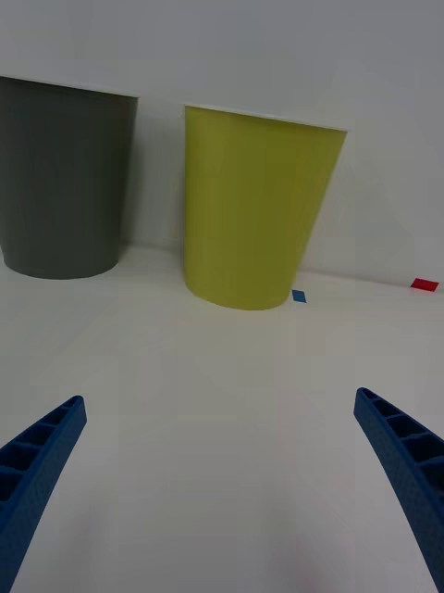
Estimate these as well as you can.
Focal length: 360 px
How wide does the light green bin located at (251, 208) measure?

16.5cm

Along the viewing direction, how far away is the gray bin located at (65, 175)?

41.3cm

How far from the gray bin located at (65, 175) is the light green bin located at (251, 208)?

21.6cm

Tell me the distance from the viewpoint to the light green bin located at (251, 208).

40.4cm

